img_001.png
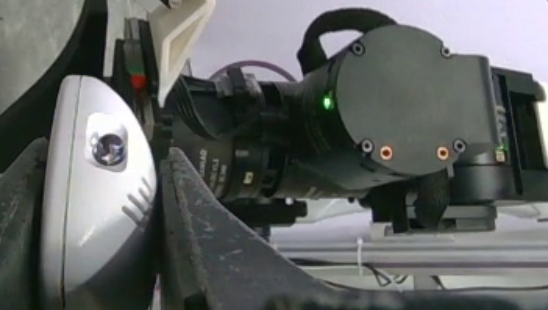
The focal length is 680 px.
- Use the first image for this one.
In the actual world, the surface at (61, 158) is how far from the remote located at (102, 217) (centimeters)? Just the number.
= 1.2
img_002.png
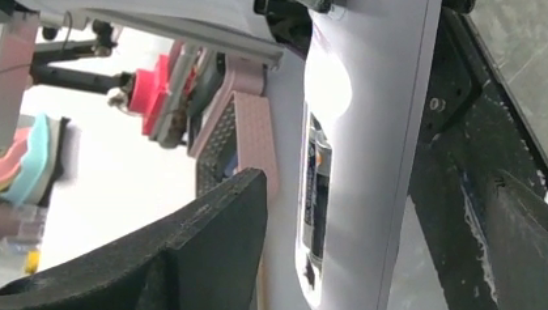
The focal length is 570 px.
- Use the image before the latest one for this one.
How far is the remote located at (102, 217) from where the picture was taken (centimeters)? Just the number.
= 10.5
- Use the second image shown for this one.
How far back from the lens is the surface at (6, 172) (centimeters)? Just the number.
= 311.5
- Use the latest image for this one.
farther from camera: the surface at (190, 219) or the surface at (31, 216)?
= surface at (31, 216)
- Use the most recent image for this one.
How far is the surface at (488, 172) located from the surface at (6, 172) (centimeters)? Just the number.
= 308.0
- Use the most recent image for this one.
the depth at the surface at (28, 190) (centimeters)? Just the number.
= 312.9
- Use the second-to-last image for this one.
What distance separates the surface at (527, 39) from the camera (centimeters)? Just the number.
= 80.4
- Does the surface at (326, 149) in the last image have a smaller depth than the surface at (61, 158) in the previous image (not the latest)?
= no
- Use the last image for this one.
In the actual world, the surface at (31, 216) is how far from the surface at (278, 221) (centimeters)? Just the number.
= 273.0
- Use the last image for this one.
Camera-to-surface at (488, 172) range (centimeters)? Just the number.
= 38.5
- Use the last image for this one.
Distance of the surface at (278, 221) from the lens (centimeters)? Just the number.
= 72.6
